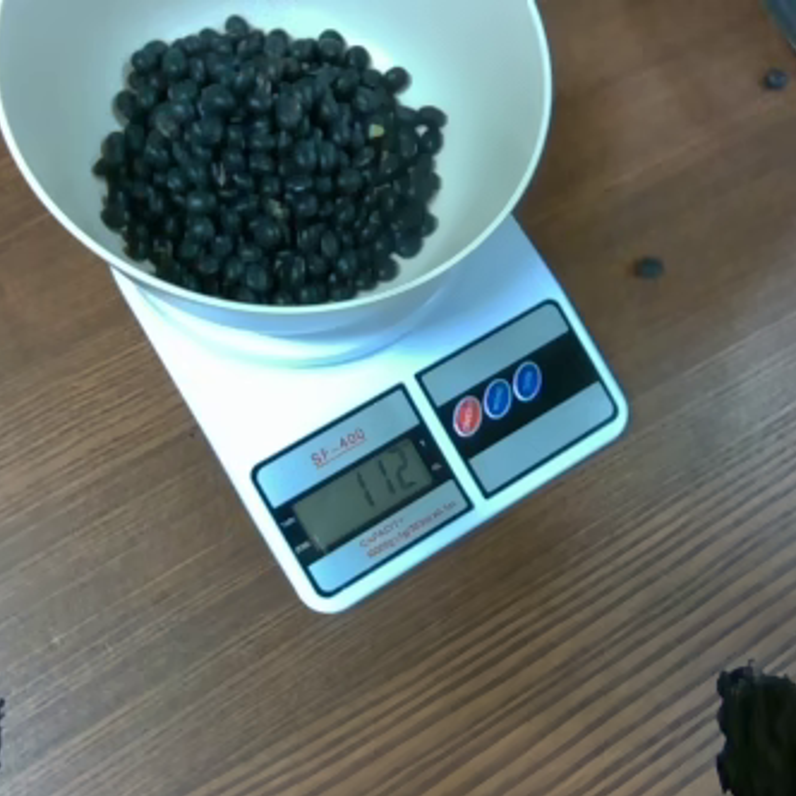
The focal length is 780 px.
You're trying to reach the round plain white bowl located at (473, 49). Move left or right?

Right

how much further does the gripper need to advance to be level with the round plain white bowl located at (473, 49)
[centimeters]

23.6 cm

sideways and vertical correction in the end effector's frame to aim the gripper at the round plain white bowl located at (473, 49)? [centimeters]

Right 3.5 cm and up 7.3 cm

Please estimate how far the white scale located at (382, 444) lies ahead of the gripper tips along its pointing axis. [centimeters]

19.2 cm

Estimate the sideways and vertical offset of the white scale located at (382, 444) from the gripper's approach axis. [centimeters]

Right 0.3 cm and down 6.2 cm

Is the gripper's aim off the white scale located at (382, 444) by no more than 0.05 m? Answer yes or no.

No

